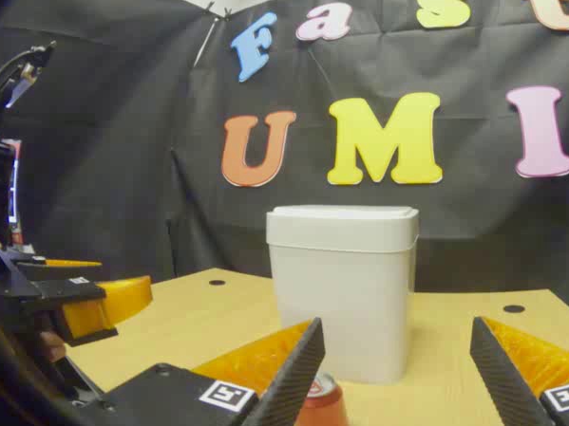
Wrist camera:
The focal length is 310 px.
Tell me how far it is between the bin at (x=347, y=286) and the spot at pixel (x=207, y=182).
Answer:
Going straight from the bin at (x=347, y=286) to the spot at pixel (x=207, y=182) covers 0.917 m.
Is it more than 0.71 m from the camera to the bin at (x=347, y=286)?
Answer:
no
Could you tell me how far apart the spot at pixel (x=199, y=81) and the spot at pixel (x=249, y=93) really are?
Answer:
In the real scene, the spot at pixel (x=199, y=81) and the spot at pixel (x=249, y=93) are separated by 0.333 m, point to point.
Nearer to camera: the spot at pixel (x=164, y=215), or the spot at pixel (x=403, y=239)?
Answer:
Measured from the camera, the closer of the spot at pixel (x=164, y=215) and the spot at pixel (x=403, y=239) is the spot at pixel (x=403, y=239).
